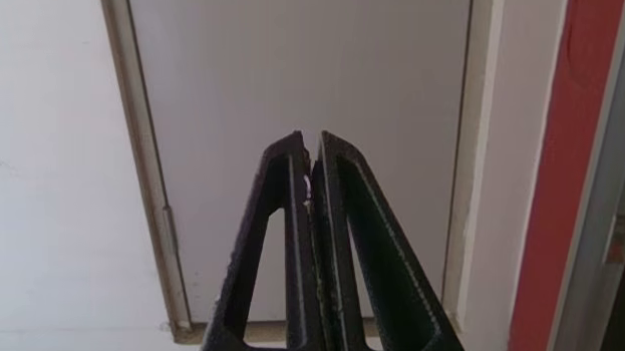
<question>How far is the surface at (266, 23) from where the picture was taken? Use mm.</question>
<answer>984 mm</answer>
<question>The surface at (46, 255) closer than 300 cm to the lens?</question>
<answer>Yes</answer>
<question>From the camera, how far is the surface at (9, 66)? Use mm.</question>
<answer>968 mm</answer>
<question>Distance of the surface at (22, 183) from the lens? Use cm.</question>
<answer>108.9 cm</answer>
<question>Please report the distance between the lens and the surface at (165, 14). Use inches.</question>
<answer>38.1 in</answer>
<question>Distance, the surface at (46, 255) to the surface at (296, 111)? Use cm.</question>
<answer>54.3 cm</answer>
